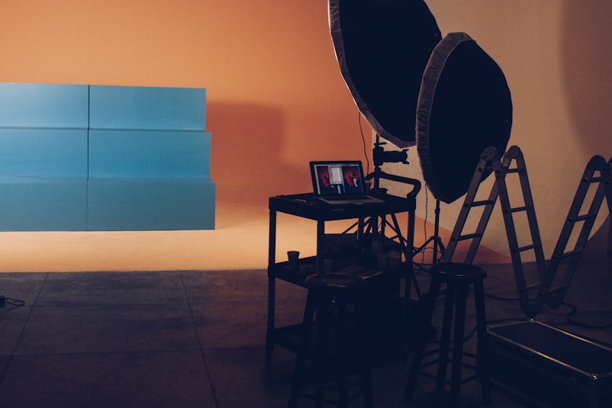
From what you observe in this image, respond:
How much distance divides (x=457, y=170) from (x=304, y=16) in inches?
195

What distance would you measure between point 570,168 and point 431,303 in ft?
9.80

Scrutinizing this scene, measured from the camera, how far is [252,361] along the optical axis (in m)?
2.93

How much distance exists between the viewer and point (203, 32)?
7475mm

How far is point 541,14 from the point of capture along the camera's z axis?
533 cm

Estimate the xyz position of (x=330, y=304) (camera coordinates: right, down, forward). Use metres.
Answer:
(0.09, 0.35, 2.52)

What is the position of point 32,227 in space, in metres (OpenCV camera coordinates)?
(-2.18, 0.19, 5.79)

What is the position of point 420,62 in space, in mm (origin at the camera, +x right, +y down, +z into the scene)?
(521, -645, 3289)

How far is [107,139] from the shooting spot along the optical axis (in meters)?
6.05

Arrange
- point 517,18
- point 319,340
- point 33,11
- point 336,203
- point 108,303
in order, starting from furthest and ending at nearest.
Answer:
point 33,11, point 517,18, point 108,303, point 336,203, point 319,340

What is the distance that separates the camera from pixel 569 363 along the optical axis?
8.03 ft

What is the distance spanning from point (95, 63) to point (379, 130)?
5.00 m

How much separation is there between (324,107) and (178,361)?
5.33 m

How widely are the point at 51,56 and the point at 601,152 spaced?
5.20 meters

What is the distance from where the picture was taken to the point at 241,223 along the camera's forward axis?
6.28 m

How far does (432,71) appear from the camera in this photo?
2.91 metres

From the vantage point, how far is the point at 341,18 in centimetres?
292

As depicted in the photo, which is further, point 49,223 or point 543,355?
point 49,223

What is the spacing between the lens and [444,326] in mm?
2550

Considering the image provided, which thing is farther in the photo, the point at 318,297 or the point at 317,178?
the point at 317,178

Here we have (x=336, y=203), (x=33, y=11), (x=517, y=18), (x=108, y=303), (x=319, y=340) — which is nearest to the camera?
(x=319, y=340)

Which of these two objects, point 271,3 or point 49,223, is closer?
point 49,223

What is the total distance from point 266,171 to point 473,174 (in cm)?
481
